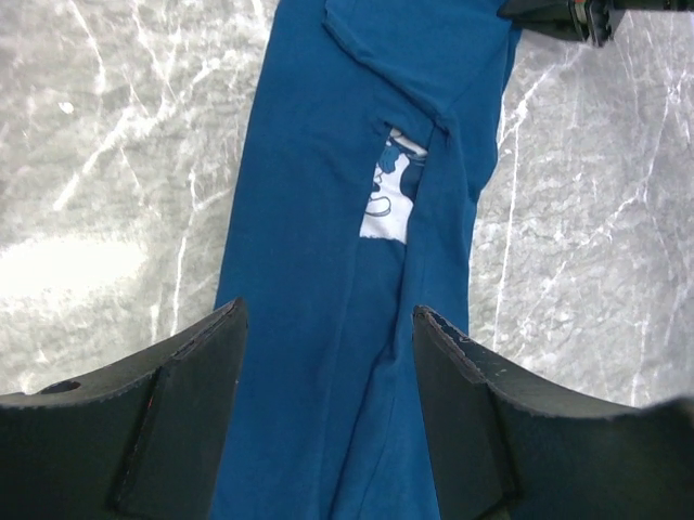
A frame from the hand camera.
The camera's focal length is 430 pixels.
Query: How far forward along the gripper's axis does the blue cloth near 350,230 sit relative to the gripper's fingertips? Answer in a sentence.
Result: Projected onto the approach axis, the distance from the fingertips to the blue cloth near 350,230 comes to 15.5 cm.
